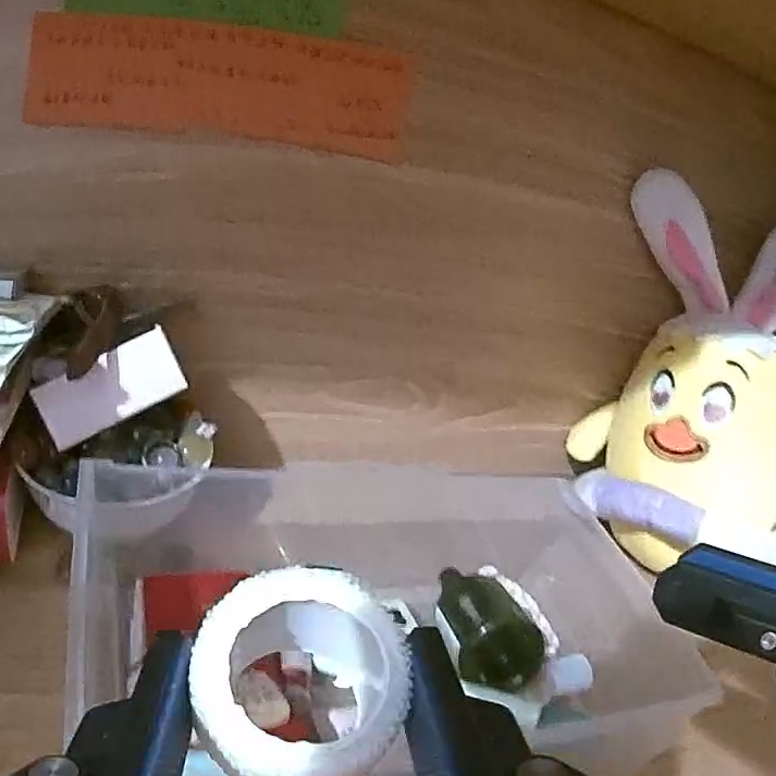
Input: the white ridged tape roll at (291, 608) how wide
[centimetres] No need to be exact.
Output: About 4 cm.
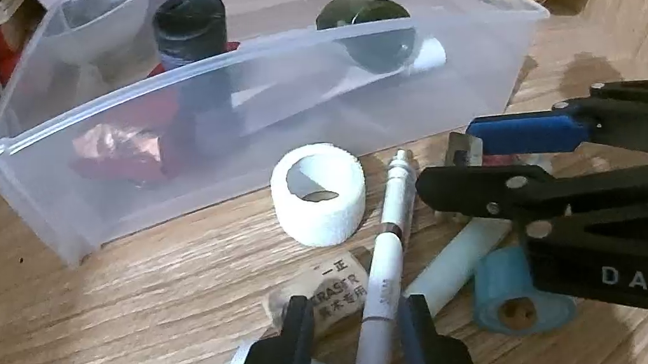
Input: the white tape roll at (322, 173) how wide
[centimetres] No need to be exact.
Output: About 4 cm.
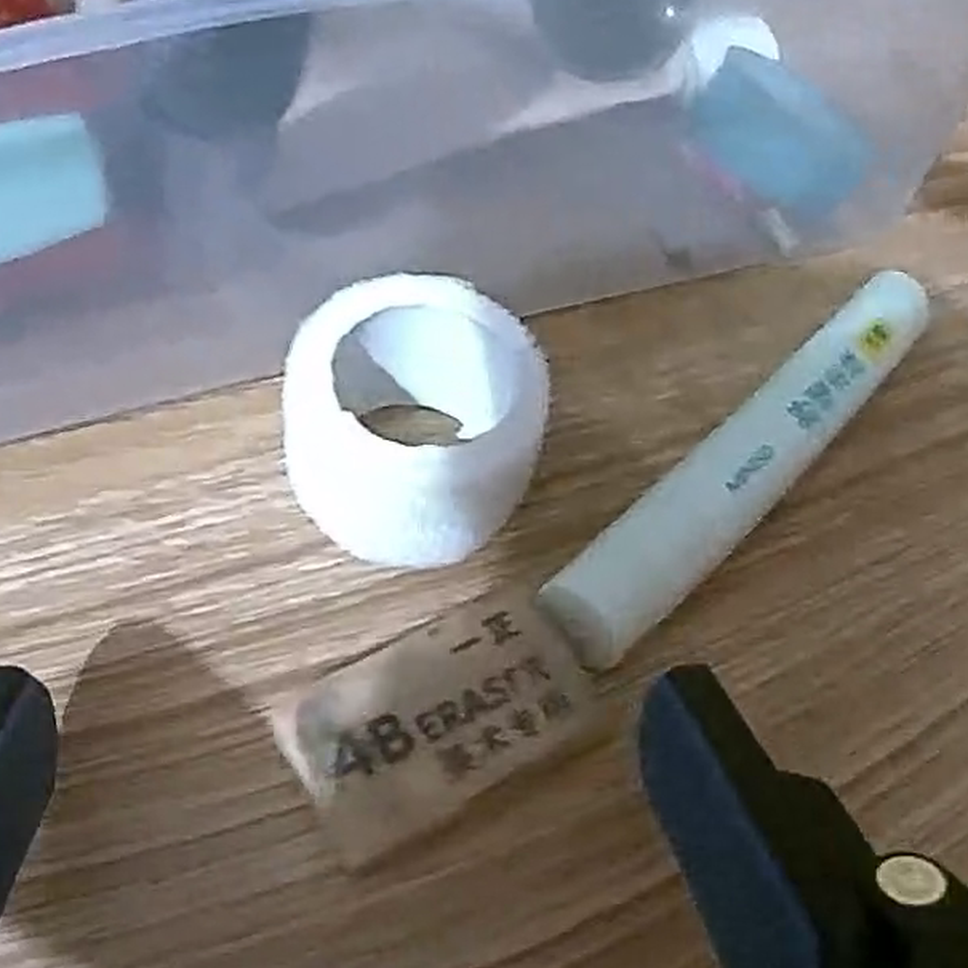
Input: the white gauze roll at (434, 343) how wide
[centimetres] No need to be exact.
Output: About 4 cm.
